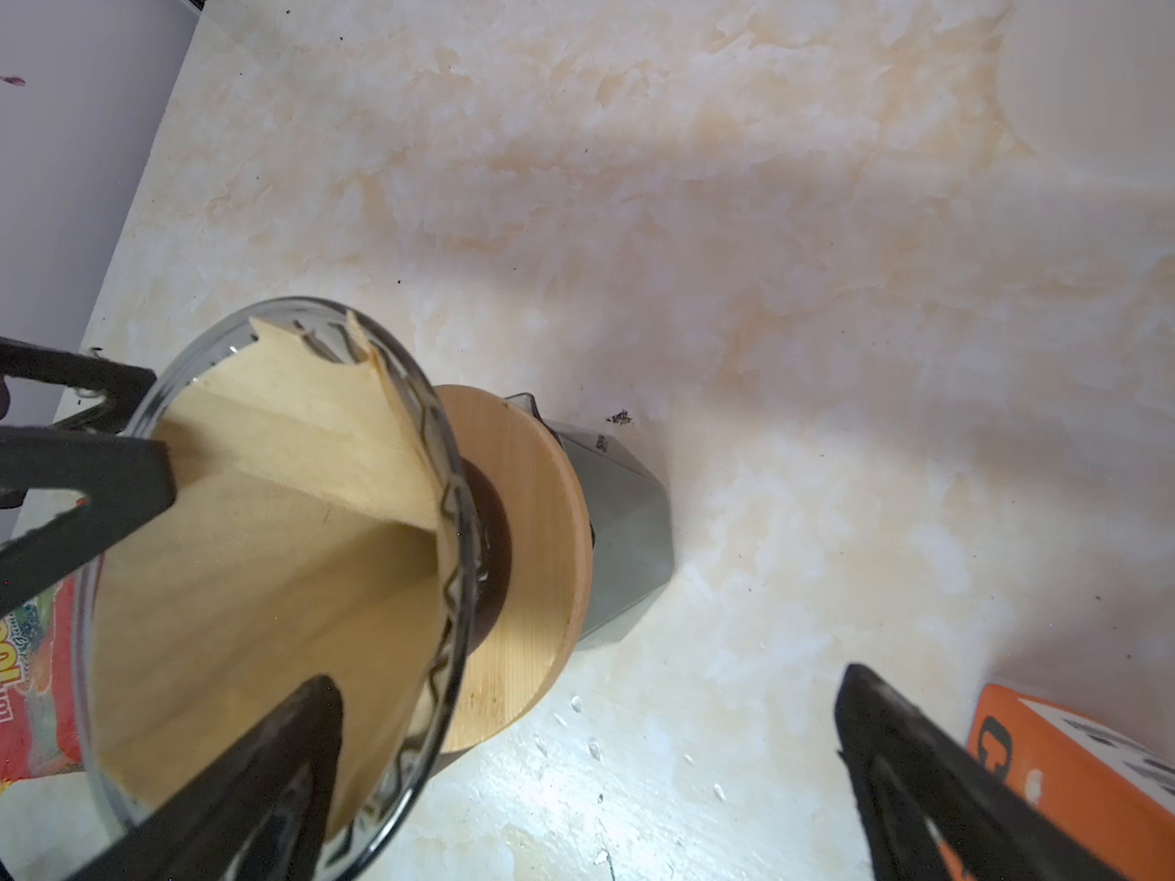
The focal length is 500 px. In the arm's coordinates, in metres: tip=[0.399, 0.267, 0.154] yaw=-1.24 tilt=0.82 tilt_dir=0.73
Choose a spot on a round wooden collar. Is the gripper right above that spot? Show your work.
Round wooden collar: at (514, 459)
Going straight down, the gripper lands at: (705, 618)
Error right in the image ≈ -0.034 m
Error up in the image ≈ 0.050 m
Image right, in the arm's axes = (cos(yaw), sin(yaw)) = (cos(-1.24), sin(-1.24)) = (0.325, -0.946)
Image up, in the arm's axes = (-sin(yaw), cos(yaw)) = (0.946, 0.325)
Move = error right × image right + error up × image up = -0.034 × (0.325, -0.946) + 0.050 × (0.946, 0.325) = (0.036, 0.048) m
Goal = tip + move = (0.399, 0.267) + (0.036, 0.048) = (0.435, 0.315) m
Length of the move = √(0.036² + 0.048²) = 0.060 m
Lined up (within 0.02 m)? 0.060 ≥ 0.02, so no
